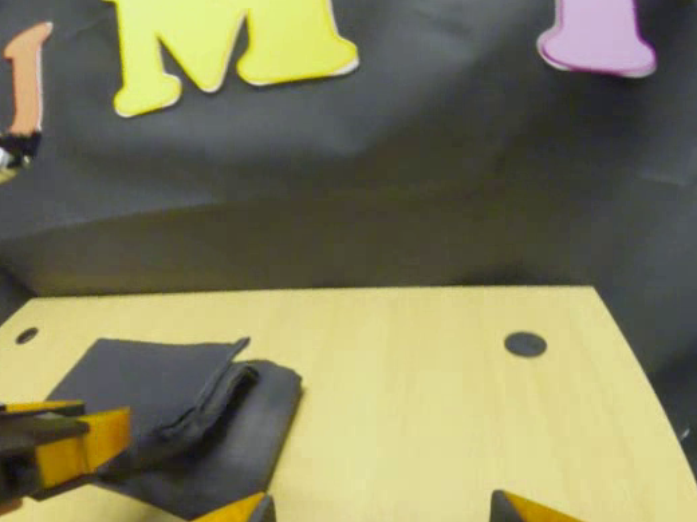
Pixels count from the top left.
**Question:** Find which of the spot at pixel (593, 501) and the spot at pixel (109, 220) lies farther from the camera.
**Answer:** spot at pixel (109, 220)

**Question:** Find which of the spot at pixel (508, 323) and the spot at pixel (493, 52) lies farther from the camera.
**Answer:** spot at pixel (508, 323)

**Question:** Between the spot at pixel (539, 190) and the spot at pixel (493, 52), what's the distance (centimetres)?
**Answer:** 21.3

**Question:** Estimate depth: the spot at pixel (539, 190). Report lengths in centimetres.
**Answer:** 52.2

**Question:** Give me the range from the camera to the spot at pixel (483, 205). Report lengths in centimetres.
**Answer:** 54.3

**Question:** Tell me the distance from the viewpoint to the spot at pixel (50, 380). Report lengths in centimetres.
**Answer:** 52.0

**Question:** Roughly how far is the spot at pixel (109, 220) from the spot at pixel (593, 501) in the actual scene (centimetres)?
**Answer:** 75.3

